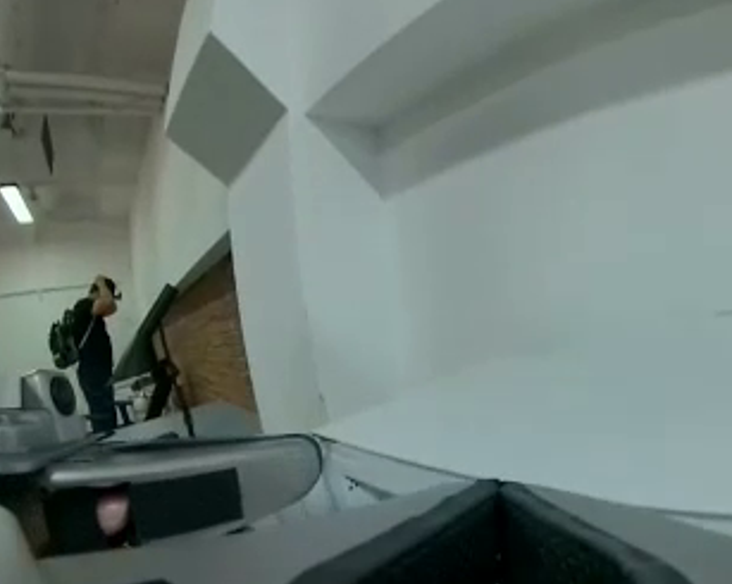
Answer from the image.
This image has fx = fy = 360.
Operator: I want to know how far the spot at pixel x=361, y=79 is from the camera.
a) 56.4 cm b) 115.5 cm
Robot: a
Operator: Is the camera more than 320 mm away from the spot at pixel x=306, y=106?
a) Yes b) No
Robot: a
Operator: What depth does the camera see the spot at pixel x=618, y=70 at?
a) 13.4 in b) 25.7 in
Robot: a
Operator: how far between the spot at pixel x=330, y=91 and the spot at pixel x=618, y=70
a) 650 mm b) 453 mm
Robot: b
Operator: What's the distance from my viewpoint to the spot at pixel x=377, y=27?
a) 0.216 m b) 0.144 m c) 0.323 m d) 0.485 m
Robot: d
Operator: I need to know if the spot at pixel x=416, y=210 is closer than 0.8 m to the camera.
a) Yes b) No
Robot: a
